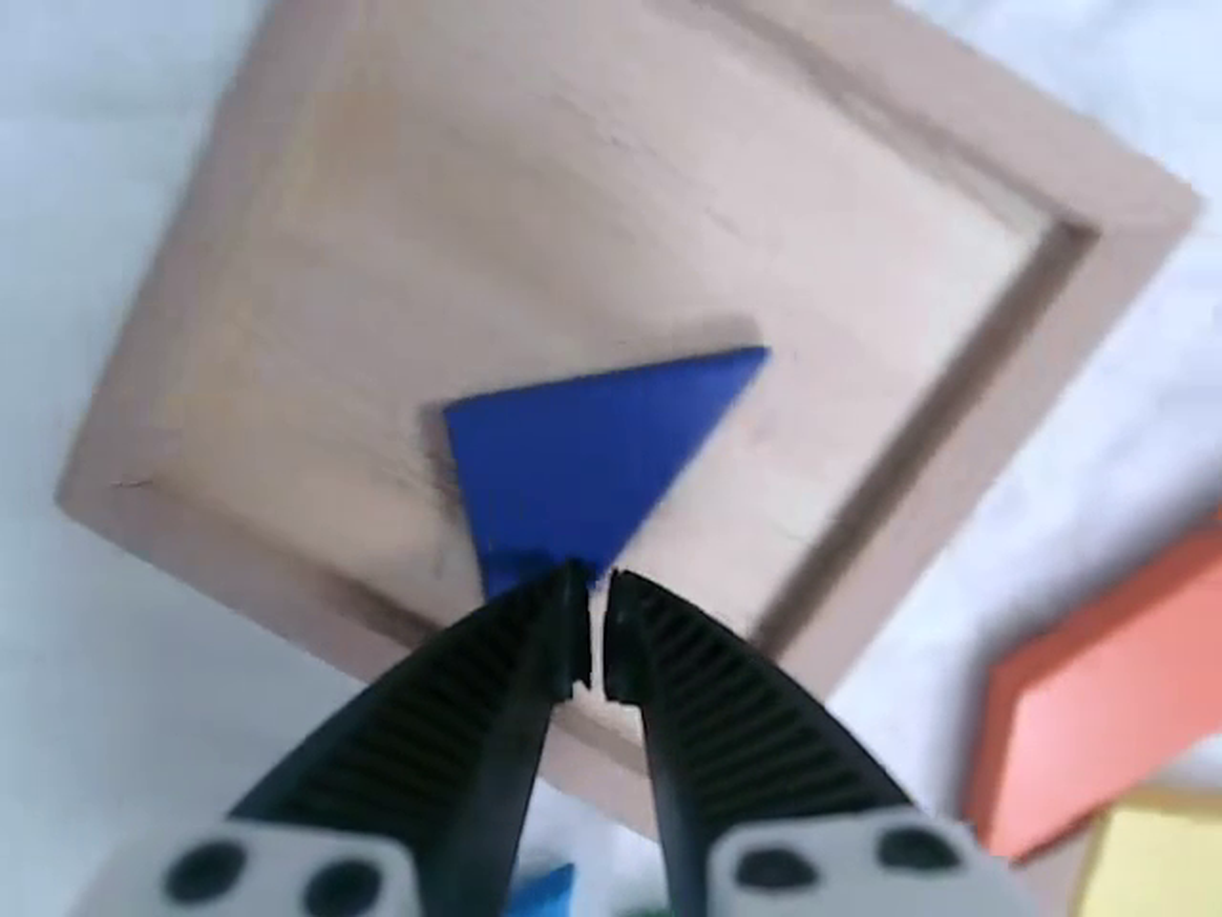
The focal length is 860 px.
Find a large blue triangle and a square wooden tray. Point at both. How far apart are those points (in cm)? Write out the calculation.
Large blue triangle: at (583, 461), depth ~ 12.7 cm
Square wooden tray: at (1070, 213), depth ~ 11.5 cm
Offset across the image ~ 7.3 cm
Depth offset = 12.7 - 11.5 = 1.2 cm
Straight-line distance = sqrt(offset across the image**2 + depth offset**2) = sqrt(7.3**2 + 1.2**2) = 7.4 cm
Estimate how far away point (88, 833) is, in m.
0.154
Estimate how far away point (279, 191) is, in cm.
12.2
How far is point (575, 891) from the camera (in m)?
0.152
